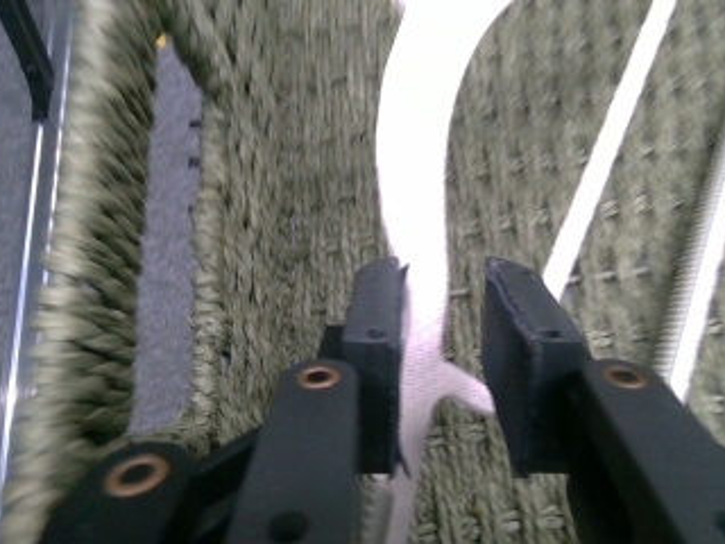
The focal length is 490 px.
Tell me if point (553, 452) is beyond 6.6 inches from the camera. nope
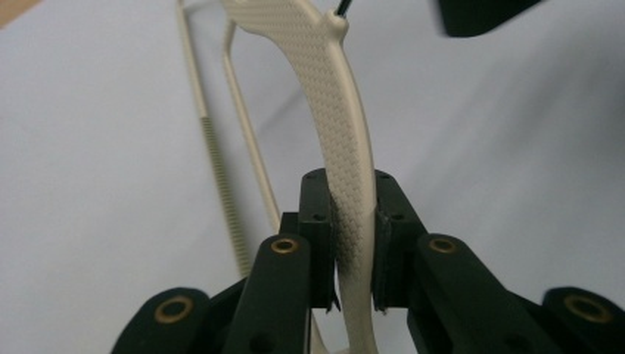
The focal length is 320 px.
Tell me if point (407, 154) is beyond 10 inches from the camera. nope
